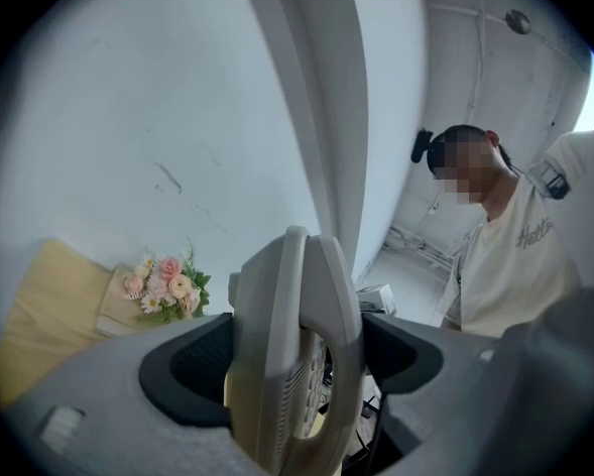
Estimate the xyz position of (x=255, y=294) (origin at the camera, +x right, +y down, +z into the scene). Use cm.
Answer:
(-2.3, 3.1, 7.9)

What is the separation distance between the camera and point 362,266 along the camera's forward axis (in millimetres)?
1881

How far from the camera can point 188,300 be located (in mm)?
245

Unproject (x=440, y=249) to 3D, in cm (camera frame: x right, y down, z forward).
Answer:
(266.0, 20.4, 217.4)

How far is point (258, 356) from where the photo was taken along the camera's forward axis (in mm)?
65

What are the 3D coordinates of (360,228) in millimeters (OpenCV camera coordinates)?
(375, -58, 854)

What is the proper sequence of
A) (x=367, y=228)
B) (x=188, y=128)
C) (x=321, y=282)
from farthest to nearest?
(x=367, y=228) → (x=188, y=128) → (x=321, y=282)

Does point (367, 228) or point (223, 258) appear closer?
point (223, 258)

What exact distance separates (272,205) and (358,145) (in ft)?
1.231

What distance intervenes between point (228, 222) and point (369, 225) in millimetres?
943

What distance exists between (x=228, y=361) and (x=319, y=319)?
60mm

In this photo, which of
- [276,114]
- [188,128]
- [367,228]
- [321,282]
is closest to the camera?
[321,282]

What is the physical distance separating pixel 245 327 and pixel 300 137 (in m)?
0.533

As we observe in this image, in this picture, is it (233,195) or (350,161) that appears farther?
(350,161)

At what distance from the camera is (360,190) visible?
0.636 metres

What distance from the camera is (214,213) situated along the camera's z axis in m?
0.369

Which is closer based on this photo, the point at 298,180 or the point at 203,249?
the point at 203,249

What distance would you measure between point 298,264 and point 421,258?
12.150 ft

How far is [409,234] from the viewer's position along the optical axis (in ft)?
8.233

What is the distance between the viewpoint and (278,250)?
0.268ft

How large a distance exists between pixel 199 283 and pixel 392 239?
350.2 centimetres

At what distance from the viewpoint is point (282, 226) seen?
59.8 centimetres

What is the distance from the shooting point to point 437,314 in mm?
2206
